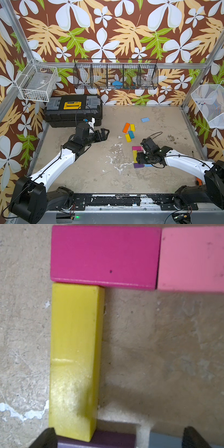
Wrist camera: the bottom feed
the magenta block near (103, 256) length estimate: 2.4 inches
